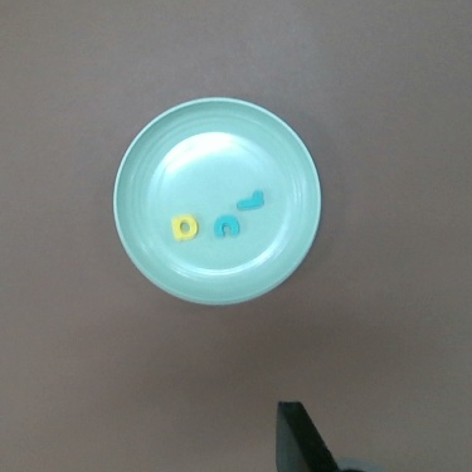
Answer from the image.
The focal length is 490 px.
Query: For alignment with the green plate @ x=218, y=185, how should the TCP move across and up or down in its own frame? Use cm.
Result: 6.3 centimetres right, then 7.6 centimetres up.
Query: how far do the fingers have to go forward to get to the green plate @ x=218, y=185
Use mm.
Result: Around 329 millimetres.
